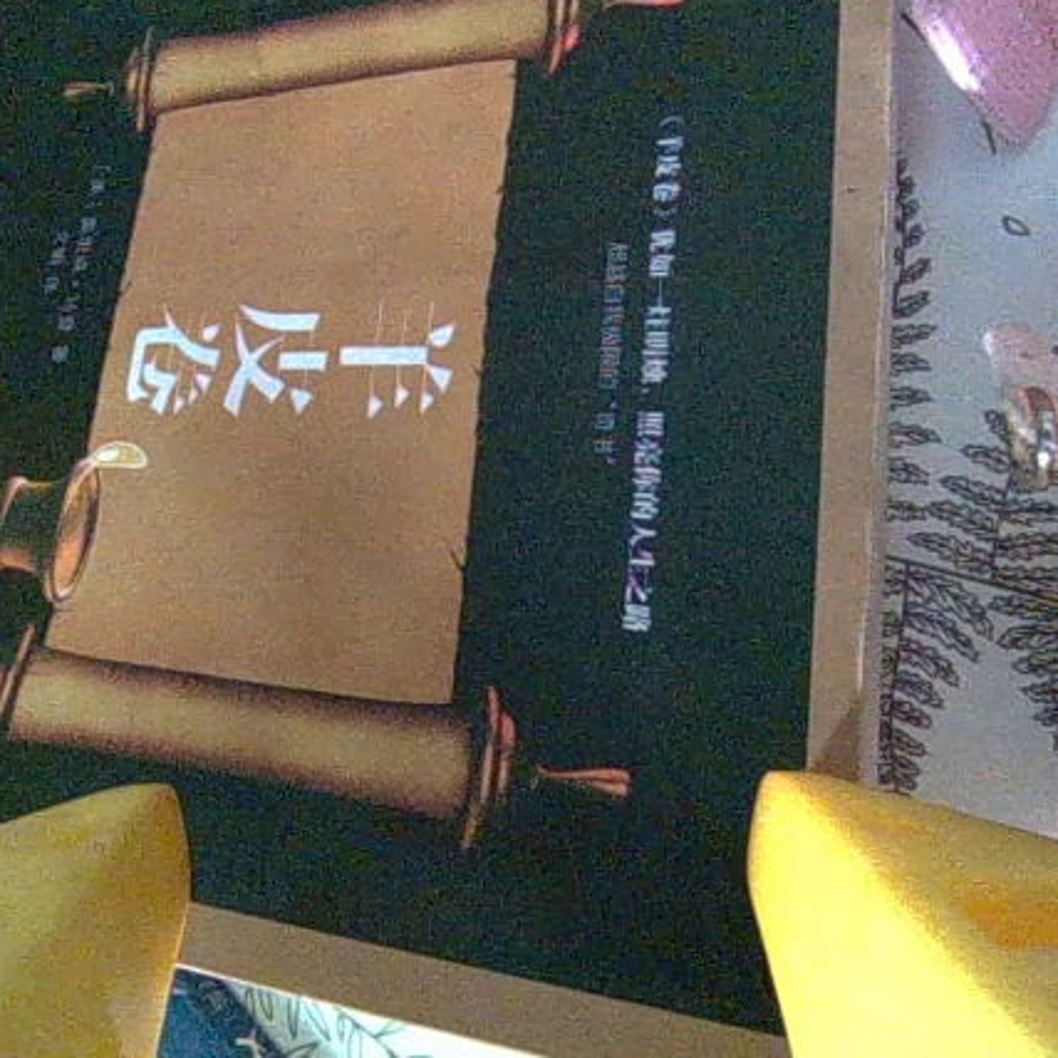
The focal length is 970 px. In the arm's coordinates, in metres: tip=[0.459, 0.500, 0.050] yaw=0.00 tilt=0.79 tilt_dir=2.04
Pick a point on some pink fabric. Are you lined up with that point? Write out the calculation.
Pink fabric: at (994, 11)
Spot straight below the gripper: (505, 821)
Error right in the image ≈ 0.059 m
Error up in the image ≈ 0.090 m
Image right, in the arm's axes = (cos(yaw), sin(yaw)) = (cos(0.00), sin(0.00)) = (1.000, 0.000)
Image up, in the arm's axes = (-sin(yaw), cos(yaw)) = (0.000, 1.000)
Move = error right × image right + error up × image up = 0.059 × (1.000, 0.000) + 0.090 × (0.000, 1.000) = (0.059, 0.090) m
Target = tip + move = (0.459, 0.500) + (0.059, 0.090) = (0.518, 0.590) m
Length of the move = √(0.059² + 0.090²) = 0.108 m
Lined up (within 0.02 m)? 0.108 ≥ 0.02, so no
